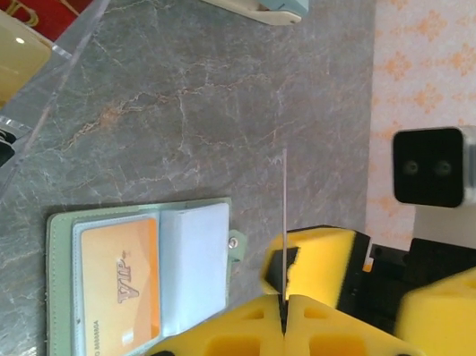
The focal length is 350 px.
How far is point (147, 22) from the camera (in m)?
0.237
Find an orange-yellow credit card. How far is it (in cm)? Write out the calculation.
Position in the image: (120, 280)
Edge pixels: (118, 224), (124, 355)
Apparent size = sqrt((124 - 118)^2 + (355 - 224)^2) = 131 px
Actual size: about 8.7 cm
Distance = focal length * actual size / apparent size = 350 * 8.7 / 131 = 23.2 cm
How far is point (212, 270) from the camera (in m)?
0.287
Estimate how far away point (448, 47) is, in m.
0.672
